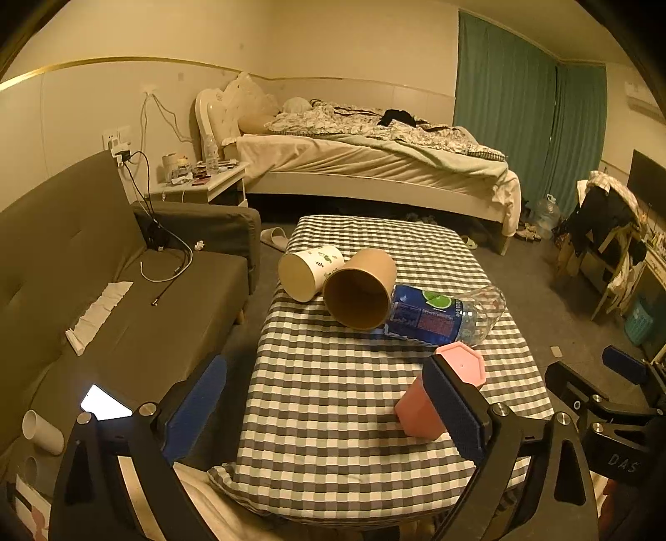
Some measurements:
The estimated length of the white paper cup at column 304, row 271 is 9.1 cm.
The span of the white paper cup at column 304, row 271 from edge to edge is 5.6 cm.
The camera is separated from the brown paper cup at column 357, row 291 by 35.7 cm.
